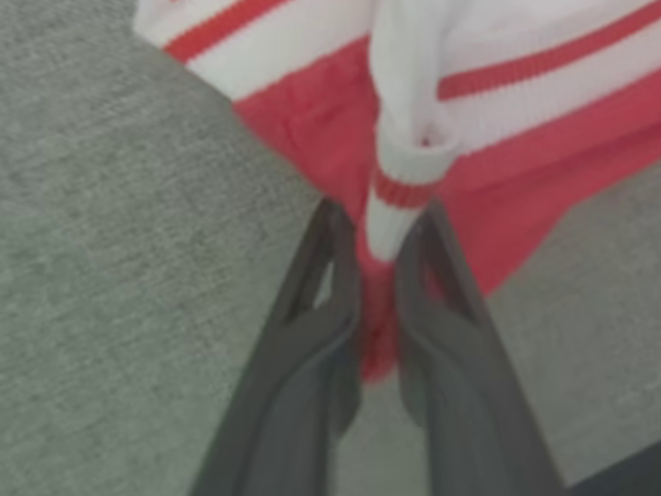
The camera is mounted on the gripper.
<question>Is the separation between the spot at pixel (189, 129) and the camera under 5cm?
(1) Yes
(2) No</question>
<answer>(2) No</answer>
